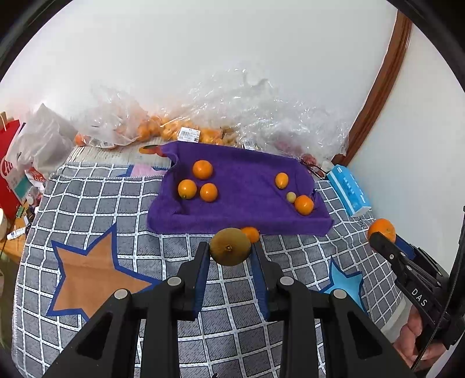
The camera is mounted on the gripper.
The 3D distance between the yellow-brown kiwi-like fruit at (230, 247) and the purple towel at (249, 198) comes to twenty-five centimetres.
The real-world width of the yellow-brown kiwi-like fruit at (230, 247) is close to three centimetres.
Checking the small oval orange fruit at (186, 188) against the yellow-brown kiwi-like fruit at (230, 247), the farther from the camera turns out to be the small oval orange fruit.
